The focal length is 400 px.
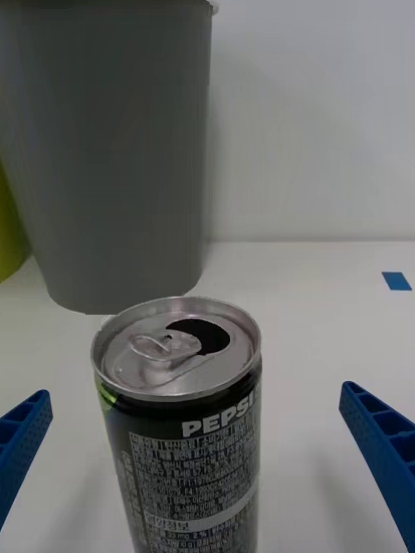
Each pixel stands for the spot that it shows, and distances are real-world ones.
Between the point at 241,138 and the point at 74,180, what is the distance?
0.711 feet

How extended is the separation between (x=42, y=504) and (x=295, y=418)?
139mm

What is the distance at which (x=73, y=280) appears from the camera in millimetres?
332

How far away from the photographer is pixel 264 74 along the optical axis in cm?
40.7

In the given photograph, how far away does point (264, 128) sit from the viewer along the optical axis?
42.9 cm

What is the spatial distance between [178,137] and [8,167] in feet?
0.439

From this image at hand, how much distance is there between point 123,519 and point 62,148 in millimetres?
232

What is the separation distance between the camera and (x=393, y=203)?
45.1 cm

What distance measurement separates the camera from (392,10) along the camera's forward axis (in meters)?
0.373

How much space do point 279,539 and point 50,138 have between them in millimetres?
271

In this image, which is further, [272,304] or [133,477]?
[272,304]

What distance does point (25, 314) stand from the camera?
1.147 ft

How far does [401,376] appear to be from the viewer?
254mm

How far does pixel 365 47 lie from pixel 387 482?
0.408m

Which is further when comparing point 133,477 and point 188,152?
point 188,152

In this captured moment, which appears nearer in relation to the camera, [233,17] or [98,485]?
[98,485]

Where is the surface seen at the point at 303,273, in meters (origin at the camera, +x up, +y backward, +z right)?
(0.002, -0.397, 0.096)

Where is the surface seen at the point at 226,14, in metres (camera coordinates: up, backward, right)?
(0.255, -0.387, 0.018)

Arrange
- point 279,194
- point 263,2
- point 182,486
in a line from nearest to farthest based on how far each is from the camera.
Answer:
point 182,486 < point 263,2 < point 279,194

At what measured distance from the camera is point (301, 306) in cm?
34.1

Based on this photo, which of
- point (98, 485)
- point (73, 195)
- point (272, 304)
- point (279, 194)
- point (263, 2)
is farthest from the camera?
point (279, 194)

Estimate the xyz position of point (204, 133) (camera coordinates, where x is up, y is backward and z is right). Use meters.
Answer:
(0.123, -0.341, -0.003)

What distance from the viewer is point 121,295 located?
1.102 feet
